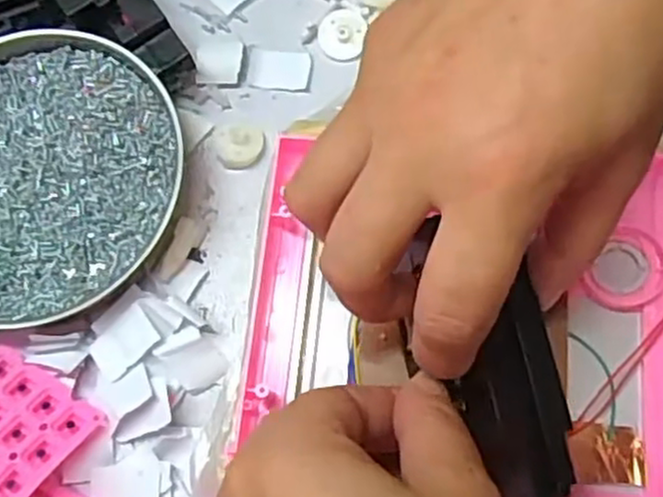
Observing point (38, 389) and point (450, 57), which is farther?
point (38, 389)

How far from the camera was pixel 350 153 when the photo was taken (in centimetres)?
20.1

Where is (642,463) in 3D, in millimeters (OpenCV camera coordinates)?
(107, 74, 249)

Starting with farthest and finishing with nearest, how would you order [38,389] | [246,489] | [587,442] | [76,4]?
1. [76,4]
2. [38,389]
3. [587,442]
4. [246,489]

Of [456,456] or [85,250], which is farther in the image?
[85,250]

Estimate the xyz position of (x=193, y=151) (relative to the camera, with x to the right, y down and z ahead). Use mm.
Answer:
(-64, -45, 331)

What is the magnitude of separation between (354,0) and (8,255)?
0.198 meters

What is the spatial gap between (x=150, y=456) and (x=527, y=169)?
0.634 feet

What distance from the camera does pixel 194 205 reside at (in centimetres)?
32.2

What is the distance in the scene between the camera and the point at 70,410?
0.287 meters

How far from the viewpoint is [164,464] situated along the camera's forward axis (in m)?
0.284

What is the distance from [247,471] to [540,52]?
12.2 centimetres

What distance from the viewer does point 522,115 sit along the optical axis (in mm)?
172

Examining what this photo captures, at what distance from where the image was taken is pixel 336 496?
154 millimetres

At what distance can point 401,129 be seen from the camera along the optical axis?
184 mm

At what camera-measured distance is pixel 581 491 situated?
25.0 centimetres

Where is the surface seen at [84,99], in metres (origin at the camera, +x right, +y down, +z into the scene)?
(-0.113, -0.068, 0.325)

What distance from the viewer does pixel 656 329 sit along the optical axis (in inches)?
10.23

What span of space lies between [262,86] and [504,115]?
18.8cm

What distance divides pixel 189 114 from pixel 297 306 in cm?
11.8

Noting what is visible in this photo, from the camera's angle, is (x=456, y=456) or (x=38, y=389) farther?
(x=38, y=389)

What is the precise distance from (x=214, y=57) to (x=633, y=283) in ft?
0.688

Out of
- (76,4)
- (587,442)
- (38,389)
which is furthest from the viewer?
(76,4)
